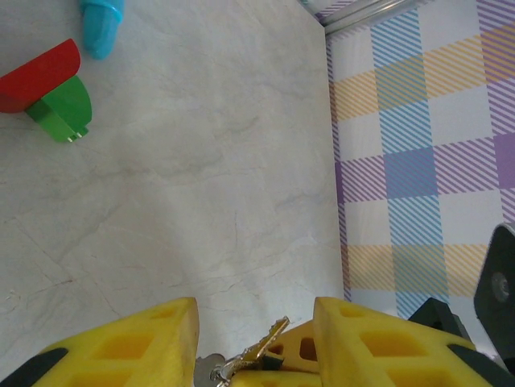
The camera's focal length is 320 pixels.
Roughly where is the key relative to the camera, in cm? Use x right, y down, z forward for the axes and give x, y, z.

(0.3, 6.0, 12.3)

